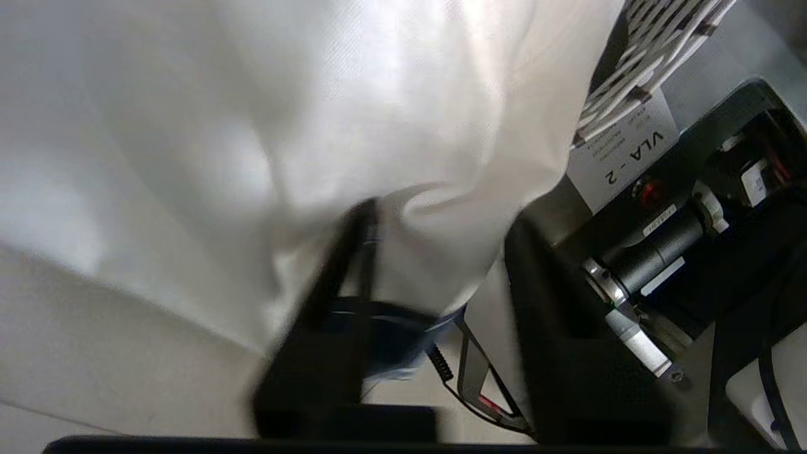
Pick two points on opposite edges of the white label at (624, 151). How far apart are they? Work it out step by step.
Real size ≈ 9.9 cm
Edges: (575, 187), (672, 118)
Size in pixels = √((672 − 575)² + (187 − 118)²) = 119 px
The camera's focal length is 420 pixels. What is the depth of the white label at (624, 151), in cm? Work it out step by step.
Distance = focal length × real size ÷ size in pixels = 420 × 9.9 ÷ 119 = 34.9 cm
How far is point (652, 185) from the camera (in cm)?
38.3
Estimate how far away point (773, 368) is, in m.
0.239
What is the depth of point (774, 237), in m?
0.322
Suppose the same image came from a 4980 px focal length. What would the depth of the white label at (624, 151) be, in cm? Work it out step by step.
Distance = focal length × real size ÷ size in pixels = 4980 × 9.9 ÷ 119 = 414.3 cm
